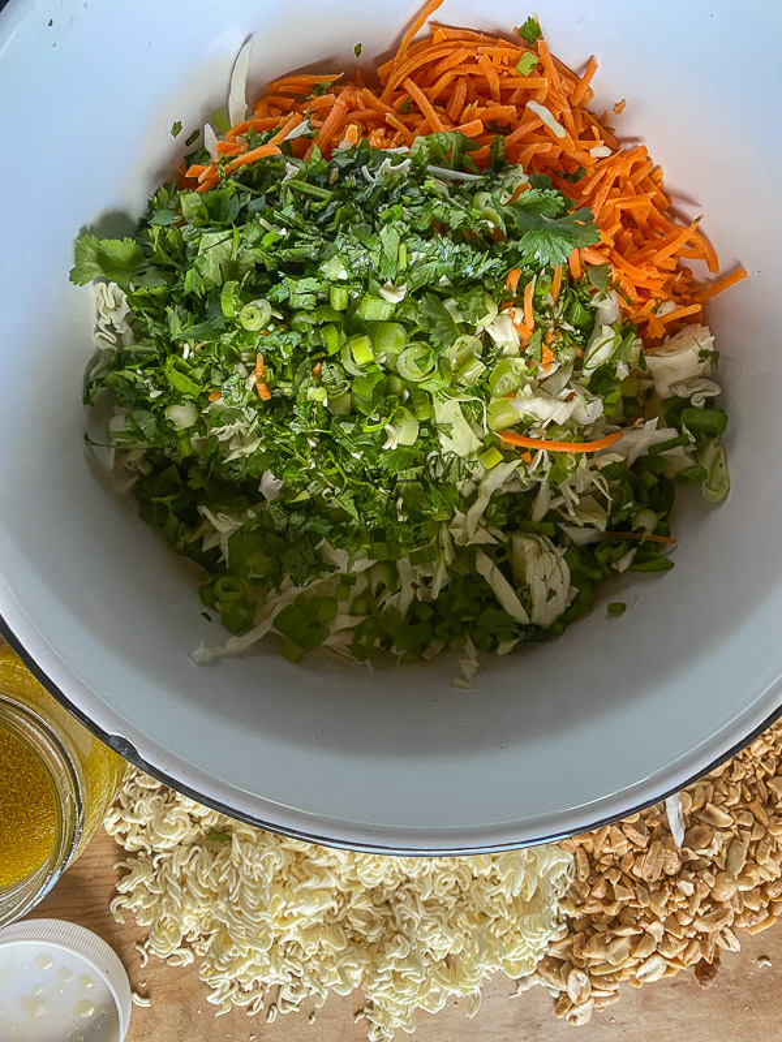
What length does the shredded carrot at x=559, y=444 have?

0.045 m

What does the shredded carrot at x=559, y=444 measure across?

0.004 m

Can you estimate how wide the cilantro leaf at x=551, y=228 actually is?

0.033 m

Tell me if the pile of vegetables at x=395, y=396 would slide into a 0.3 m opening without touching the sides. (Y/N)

Y

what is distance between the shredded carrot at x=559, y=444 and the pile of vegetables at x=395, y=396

0.067 m

